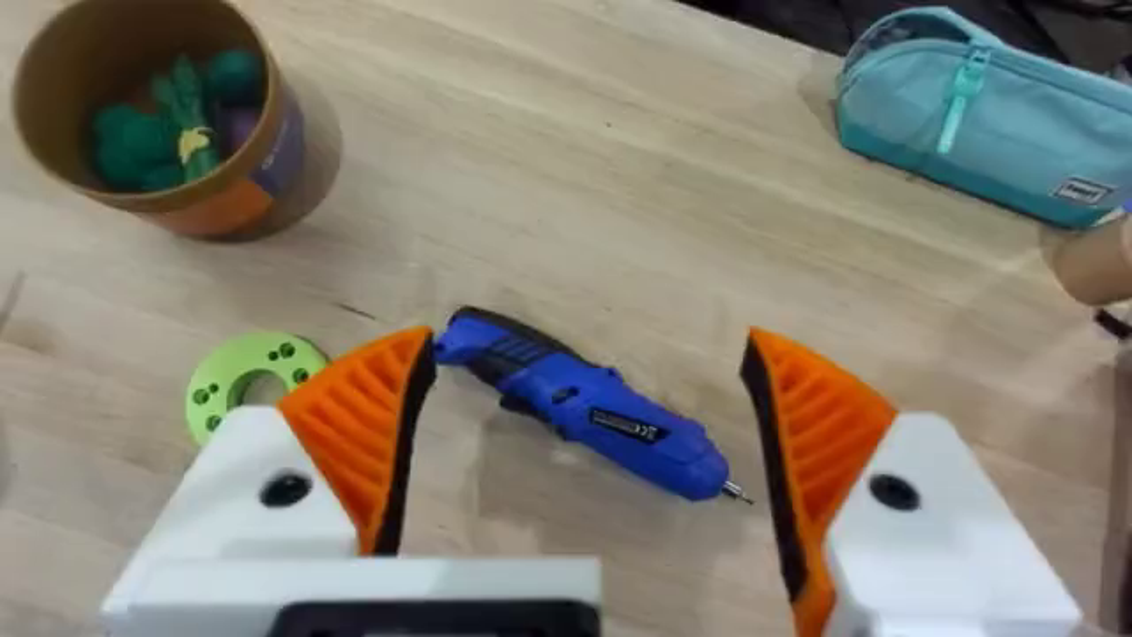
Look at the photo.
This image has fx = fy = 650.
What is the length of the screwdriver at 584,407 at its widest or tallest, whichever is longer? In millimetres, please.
It's about 199 mm long.

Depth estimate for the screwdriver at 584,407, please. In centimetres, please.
40 cm from the camera.

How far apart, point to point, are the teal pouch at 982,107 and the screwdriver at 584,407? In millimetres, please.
It's about 329 mm.

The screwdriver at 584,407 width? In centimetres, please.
Approximately 5 cm.

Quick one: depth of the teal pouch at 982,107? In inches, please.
It's roughly 17 in from the lens.

